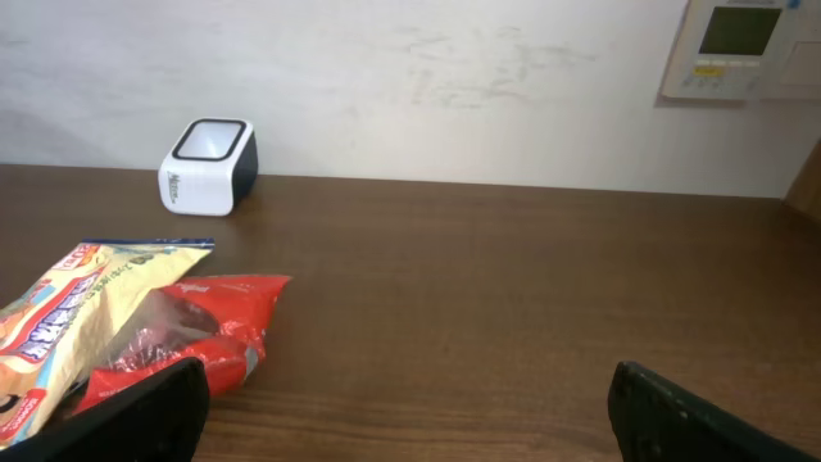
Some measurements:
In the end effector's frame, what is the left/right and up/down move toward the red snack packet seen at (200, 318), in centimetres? Move 14.9 centimetres left and 11.1 centimetres down.
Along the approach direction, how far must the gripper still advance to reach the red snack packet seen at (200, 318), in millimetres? 171 millimetres more.
